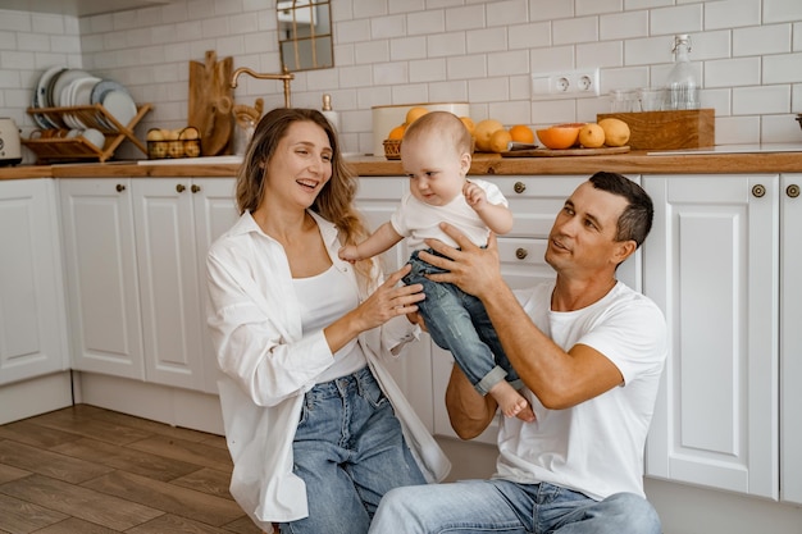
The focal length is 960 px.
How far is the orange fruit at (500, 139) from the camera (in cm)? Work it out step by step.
Endpoints: (500, 129), (500, 152)
True size ≈ 7.1 cm
Size in pixels = 152 − 129 = 23 px
Depth = focal length × true size / size in pixels = 960 × 7.1 / 23 = 296.3 cm
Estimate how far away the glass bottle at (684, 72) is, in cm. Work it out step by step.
Endpoints: (682, 34), (681, 109)
True size ≈ 22.6 cm
Size in pixels = √((682 − 681)² + (109 − 34)²) = 75 px
Depth = focal length × true size / size in pixels = 960 × 22.6 / 75 = 289.3 cm
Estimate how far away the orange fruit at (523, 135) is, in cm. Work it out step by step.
Endpoints: (509, 132), (534, 133)
True size ≈ 7.6 cm
Size in pixels = √((534 − 509)² + (133 − 132)²) = 25 px
Depth = focal length × true size / size in pixels = 960 × 7.6 / 25 = 291.8 cm
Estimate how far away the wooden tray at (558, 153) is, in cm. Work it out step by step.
Endpoints: (500, 153), (630, 150)
True size ≈ 35.1 cm
Size in pixels = √((630 − 500)² + (153 − 150)²) = 130 px
Depth = focal length × true size / size in pixels = 960 × 35.1 / 130 = 259.2 cm
